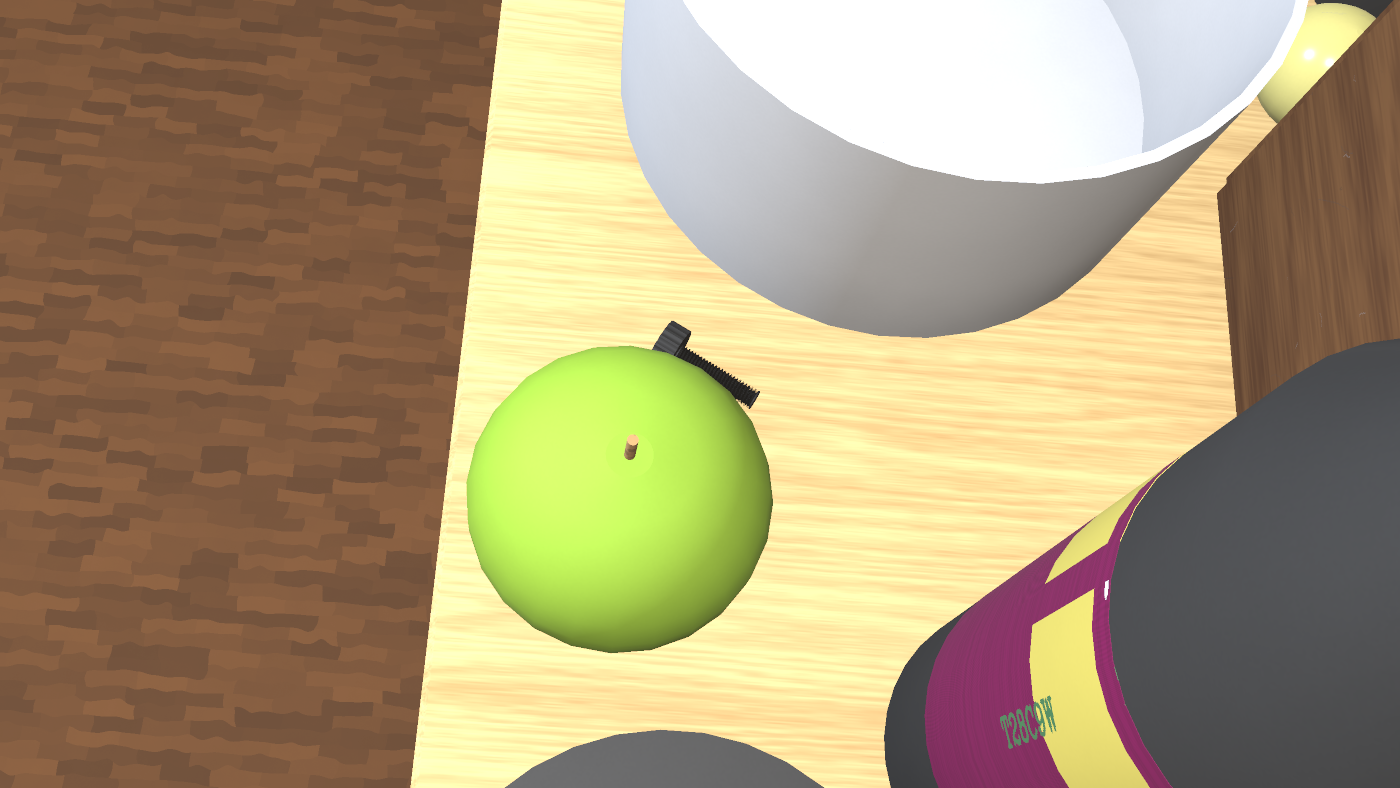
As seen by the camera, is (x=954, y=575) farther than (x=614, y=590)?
Yes

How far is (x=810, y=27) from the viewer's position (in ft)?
1.41

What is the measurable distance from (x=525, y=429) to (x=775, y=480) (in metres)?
0.09

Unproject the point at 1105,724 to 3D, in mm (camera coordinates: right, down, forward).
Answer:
(65, 53, 226)

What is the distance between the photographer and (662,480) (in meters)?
0.31

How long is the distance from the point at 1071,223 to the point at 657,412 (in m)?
0.11

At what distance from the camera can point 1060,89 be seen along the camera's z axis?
433 mm

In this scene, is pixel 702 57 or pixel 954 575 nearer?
pixel 702 57

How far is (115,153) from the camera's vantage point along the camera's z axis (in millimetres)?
1121

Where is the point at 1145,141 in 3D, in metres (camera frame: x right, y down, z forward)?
(0.136, -0.077, 0.428)

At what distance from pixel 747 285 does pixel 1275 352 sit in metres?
0.15

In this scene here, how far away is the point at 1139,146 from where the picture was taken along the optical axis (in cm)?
42.9

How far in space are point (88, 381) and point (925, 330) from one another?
0.84 metres

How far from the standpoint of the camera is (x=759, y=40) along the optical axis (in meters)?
0.43

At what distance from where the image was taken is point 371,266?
1112mm

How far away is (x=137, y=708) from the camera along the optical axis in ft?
3.20

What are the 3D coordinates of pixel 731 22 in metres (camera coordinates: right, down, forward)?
(0.010, -0.113, 0.428)

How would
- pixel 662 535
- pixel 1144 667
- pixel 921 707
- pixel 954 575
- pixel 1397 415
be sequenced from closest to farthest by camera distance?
1. pixel 1397 415
2. pixel 1144 667
3. pixel 662 535
4. pixel 921 707
5. pixel 954 575

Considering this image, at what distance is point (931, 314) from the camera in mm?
386

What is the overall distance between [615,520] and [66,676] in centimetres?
81.2

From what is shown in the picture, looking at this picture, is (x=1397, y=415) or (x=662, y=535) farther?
(x=662, y=535)

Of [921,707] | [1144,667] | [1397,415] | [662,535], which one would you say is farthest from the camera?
[921,707]

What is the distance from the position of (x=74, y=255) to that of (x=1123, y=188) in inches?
37.74
